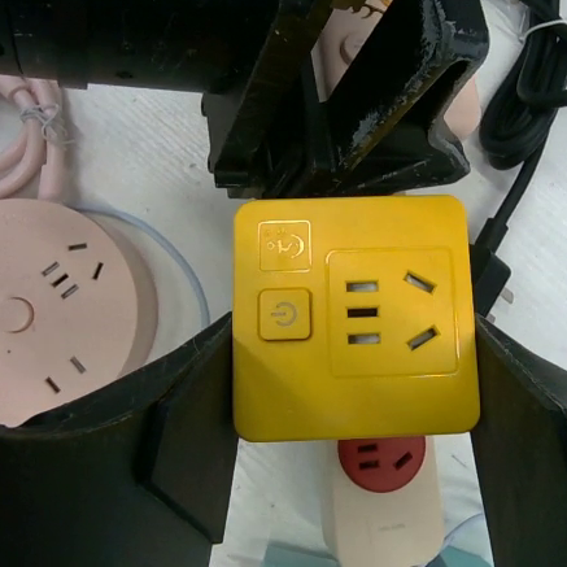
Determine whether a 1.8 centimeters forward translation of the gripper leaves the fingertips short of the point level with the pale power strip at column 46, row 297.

Yep

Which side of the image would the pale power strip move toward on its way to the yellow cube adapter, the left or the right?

Right

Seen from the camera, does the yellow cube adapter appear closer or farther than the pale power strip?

Closer

